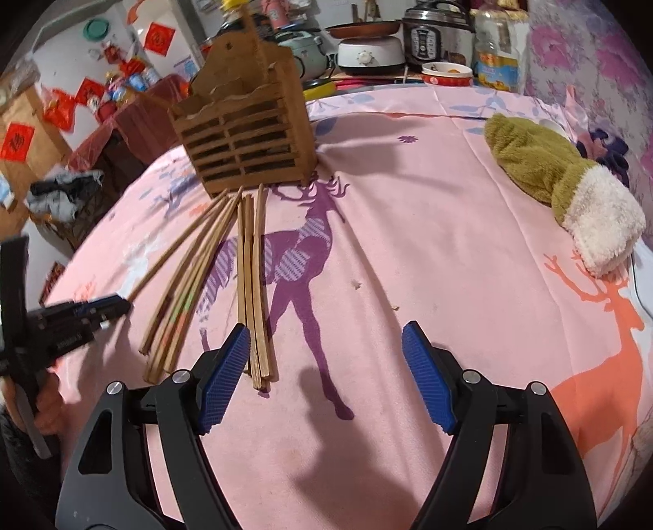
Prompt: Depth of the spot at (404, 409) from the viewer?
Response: Roughly 10.9 centimeters.

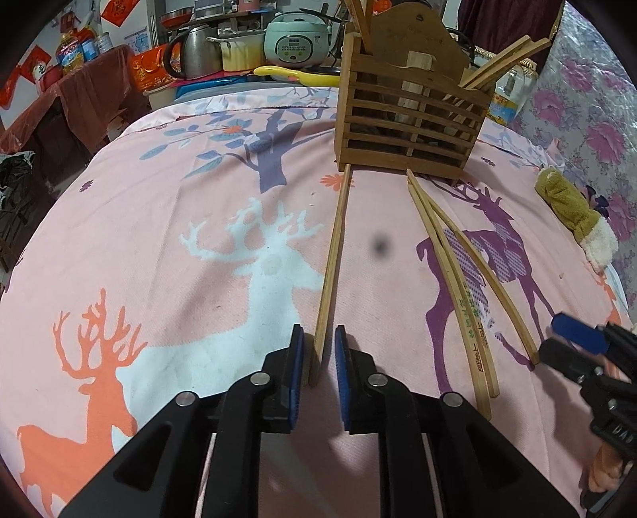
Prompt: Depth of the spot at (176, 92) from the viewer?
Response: Roughly 58.8 centimeters.

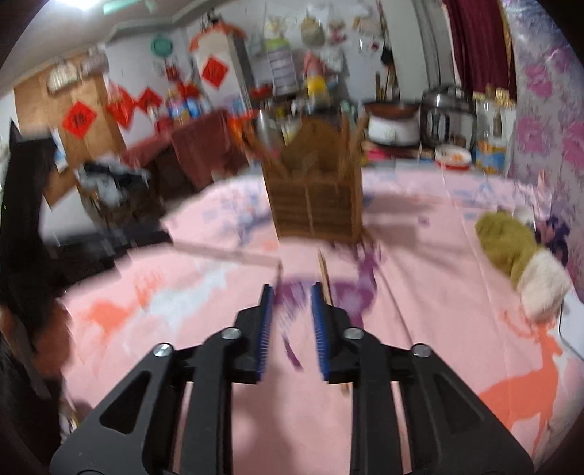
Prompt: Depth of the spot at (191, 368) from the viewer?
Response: Roughly 6.5 centimeters.

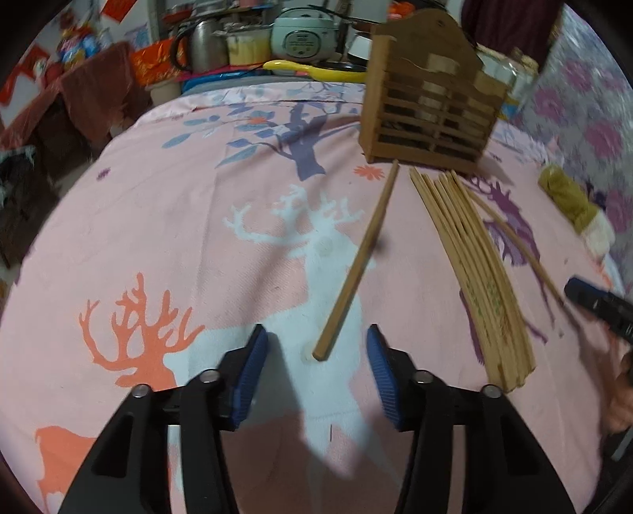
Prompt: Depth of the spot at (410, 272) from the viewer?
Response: Roughly 15.6 centimeters.

